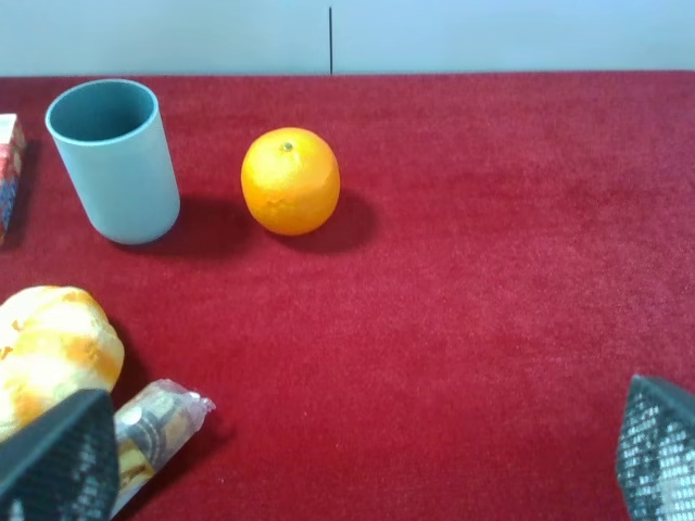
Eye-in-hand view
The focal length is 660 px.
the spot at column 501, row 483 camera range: 38.7 cm
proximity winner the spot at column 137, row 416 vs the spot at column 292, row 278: The spot at column 137, row 416
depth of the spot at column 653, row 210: 53.4 cm
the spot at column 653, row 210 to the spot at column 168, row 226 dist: 38.2 cm
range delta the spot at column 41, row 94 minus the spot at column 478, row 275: 12.9 cm
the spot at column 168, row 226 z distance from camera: 50.5 cm
